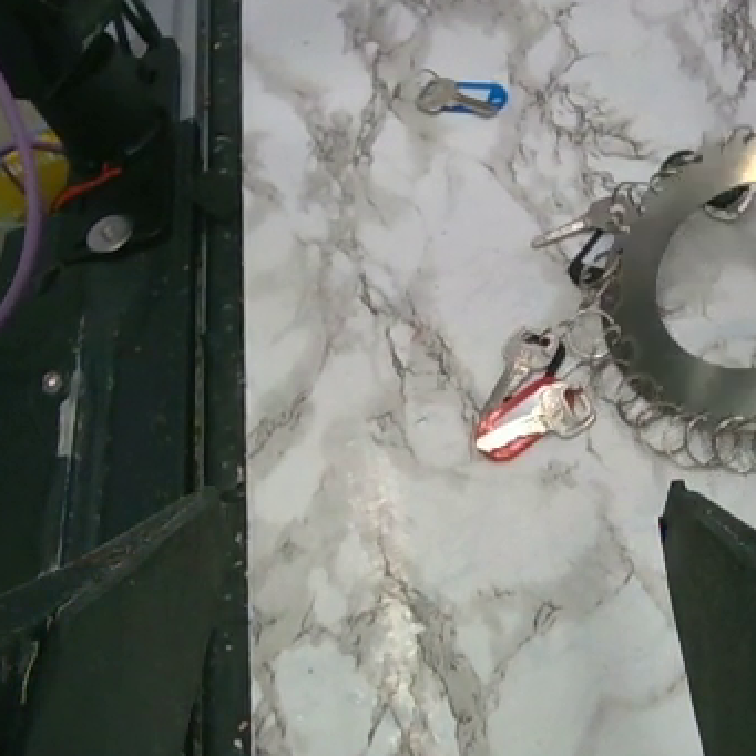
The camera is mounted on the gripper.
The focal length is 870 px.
Figure out whether the key near (440, 94) lies left or right of the hand. left
